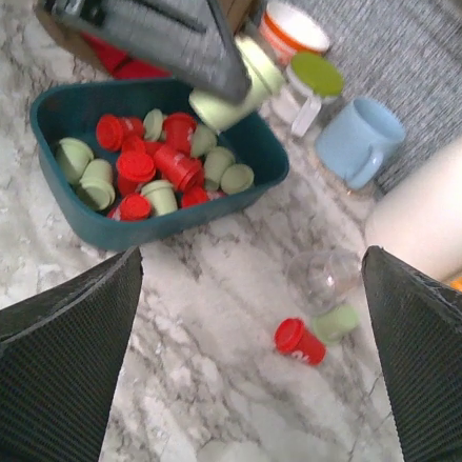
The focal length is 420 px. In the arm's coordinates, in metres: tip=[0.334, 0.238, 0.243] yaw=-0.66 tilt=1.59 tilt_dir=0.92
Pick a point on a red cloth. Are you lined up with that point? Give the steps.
Red cloth: pixel (122, 66)
Going straight down, the gripper lands at: (117, 418)
Error right in the picture ≈ -0.084 m
Error up in the picture ≈ 0.383 m
Picture right, in the arm's axes = (cos(yaw), sin(yaw)) = (cos(-0.66), sin(-0.66)) = (0.790, -0.613)
Picture up, in the arm's axes = (-sin(yaw), cos(yaw)) = (0.613, 0.790)
Move = error right * picture right + error up * picture up = -0.084 * (0.790, -0.613) + 0.383 * (0.613, 0.790) = (0.168, 0.354) m
Target = tip + move = (0.334, 0.238) + (0.168, 0.354) = (0.502, 0.592) m
Distance to move = sqrt(0.168^2 + 0.354^2) = 0.392 m
Lined up (within 0.02 m)? 0.392 >= 0.02, so no
